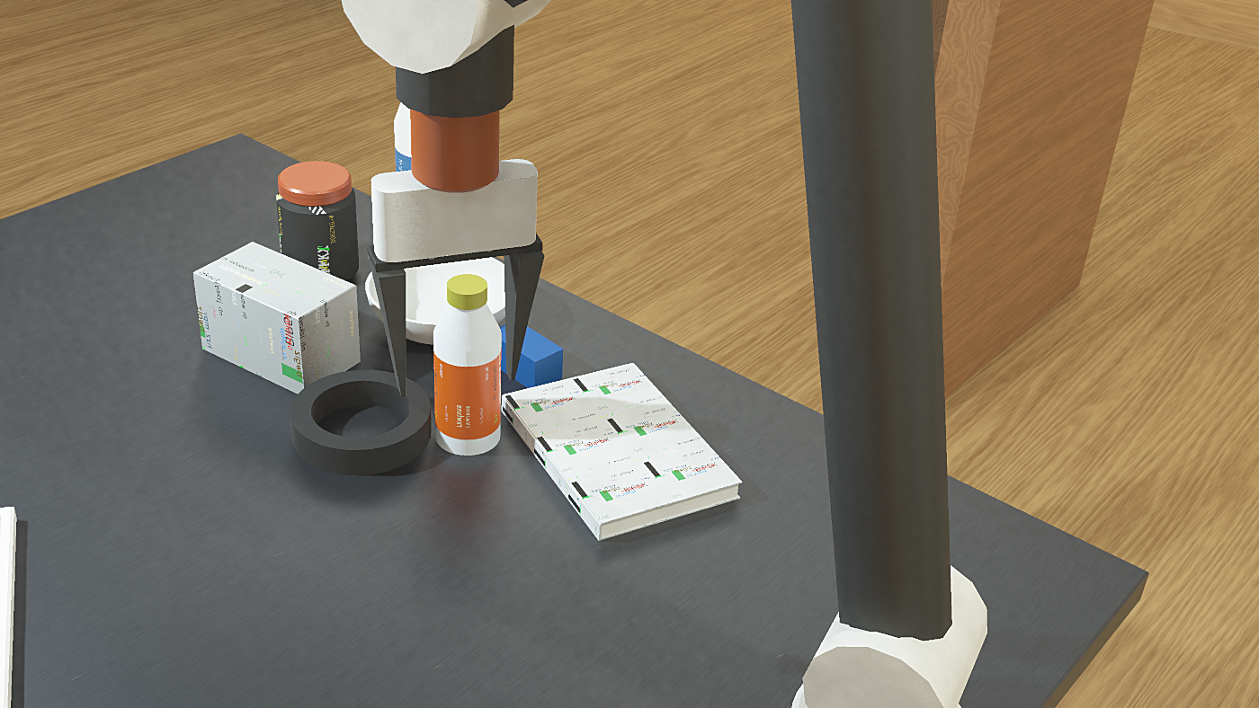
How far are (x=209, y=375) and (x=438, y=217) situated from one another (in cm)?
45.7

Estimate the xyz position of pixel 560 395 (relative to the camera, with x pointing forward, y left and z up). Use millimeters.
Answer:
(1168, 56, -34)

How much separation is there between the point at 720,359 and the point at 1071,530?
668 mm

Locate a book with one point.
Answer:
(619, 450)

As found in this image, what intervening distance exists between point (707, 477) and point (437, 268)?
0.362 metres

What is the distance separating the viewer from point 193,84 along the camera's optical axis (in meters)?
3.407

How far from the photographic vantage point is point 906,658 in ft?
2.568

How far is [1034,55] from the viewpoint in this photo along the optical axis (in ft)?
7.163

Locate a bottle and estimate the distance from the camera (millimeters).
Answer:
(467, 369), 1078 millimeters

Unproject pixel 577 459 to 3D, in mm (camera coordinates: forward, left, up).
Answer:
(1099, 39, -80)

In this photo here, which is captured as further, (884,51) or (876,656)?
(876,656)

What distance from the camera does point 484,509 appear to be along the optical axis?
106.8 cm

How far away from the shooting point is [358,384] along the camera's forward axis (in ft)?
3.799

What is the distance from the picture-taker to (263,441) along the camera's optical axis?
1122 mm

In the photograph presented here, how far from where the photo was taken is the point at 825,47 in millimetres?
647

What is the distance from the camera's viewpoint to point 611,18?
3.928 meters

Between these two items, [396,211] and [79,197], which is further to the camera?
[79,197]

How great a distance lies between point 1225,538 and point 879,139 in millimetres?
1782

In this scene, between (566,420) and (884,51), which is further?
(566,420)
